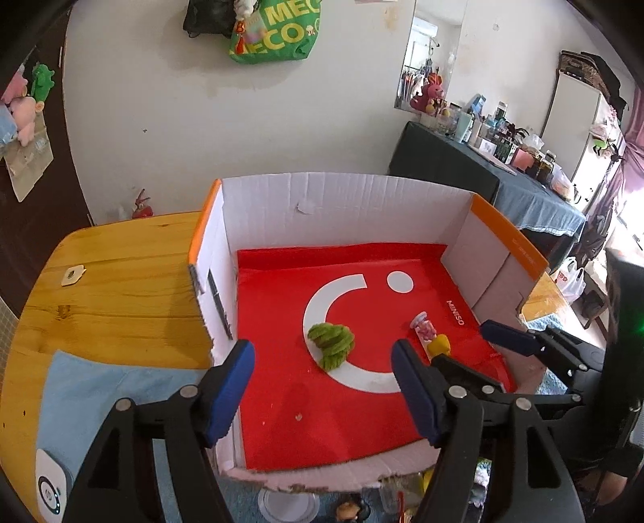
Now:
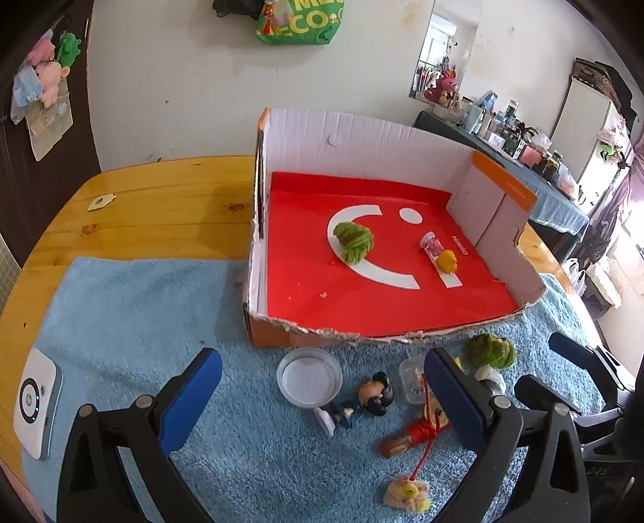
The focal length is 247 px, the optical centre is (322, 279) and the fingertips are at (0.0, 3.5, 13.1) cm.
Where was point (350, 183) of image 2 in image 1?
[329, 252]
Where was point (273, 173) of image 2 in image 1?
[239, 252]
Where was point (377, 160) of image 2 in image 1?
[359, 222]
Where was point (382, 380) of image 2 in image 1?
[358, 503]
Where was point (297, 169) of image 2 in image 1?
[264, 245]
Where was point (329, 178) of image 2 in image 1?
[303, 249]
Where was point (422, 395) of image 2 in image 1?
[398, 507]
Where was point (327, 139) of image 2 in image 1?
[295, 207]
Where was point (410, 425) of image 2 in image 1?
out of view
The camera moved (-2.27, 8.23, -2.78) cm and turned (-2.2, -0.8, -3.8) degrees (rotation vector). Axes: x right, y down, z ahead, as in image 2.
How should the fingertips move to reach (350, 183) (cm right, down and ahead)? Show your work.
In image 1: (329, 252)
Lens distortion: too large to triangulate
Estimated depth ≈ 29.4 cm
Right of the camera ≈ 3.5 cm
Down from the camera ≈ -12.1 cm
From the fingertips = (right, down, depth) - fingertips = (3.5, -12.1, 29.4) - (0.0, 3.5, 13.1) = (3.5, -15.6, 16.3) cm
If I closed now, would that point be between the fingertips? no
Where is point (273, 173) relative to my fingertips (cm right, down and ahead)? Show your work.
In image 1: (239, 252)
Lens distortion: too large to triangulate
Estimated depth ≈ 26.8 cm
Right of the camera ≈ -5.8 cm
Down from the camera ≈ -12.5 cm
From the fingertips = (right, down, depth) - fingertips = (-5.8, -12.5, 26.8) - (0.0, 3.5, 13.1) = (-5.8, -16.0, 13.7) cm
If I closed now, would that point be between the fingertips? no
